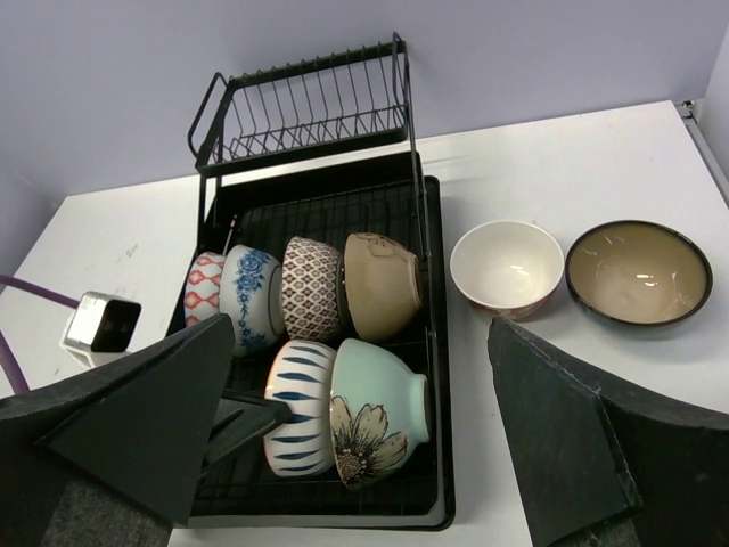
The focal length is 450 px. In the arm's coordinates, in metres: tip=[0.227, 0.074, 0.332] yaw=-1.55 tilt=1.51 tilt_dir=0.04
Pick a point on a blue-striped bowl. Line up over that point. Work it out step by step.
Blue-striped bowl: at (297, 447)
Where the gripper would land: (467, 500)
Gap right in the picture ≈ -0.114 m
Gap up in the picture ≈ 0.020 m
Picture right, in the arm's axes = (cos(yaw), sin(yaw)) = (cos(-1.55), sin(-1.55)) = (0.021, -1.000)
Picture up, in the arm's axes = (-sin(yaw), cos(yaw)) = (1.000, 0.021)
Move = gap right × picture right + gap up × picture up = -0.114 × (0.021, -1.000) + 0.020 × (1.000, 0.021) = (0.018, 0.114) m
New position = tip + move = (0.227, 0.074) + (0.018, 0.114) = (0.245, 0.188) m
Distance to move = √(0.018² + 0.114²) = 0.115 m
Lined up before the move (within 0.02 m)? 0.115 ≥ 0.02, so no
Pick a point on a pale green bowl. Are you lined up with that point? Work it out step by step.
Pale green bowl: at (378, 407)
Where the gripper would land: (467, 500)
Gap right in the picture ≈ -0.044 m
Gap up in the picture ≈ 0.041 m
Picture right, in the arm's axes = (cos(yaw), sin(yaw)) = (cos(-1.55), sin(-1.55)) = (0.021, -1.000)
Picture up, in the arm's axes = (-sin(yaw), cos(yaw)) = (1.000, 0.021)
Move = gap right × picture right + gap up × picture up = -0.044 × (0.021, -1.000) + 0.041 × (1.000, 0.021) = (0.040, 0.045) m
New position = tip + move = (0.227, 0.074) + (0.040, 0.045) = (0.267, 0.119) m
Distance to move = √(0.040² + 0.045²) = 0.060 m
Lined up (within 0.02 m)? 0.060 ≥ 0.02, so no
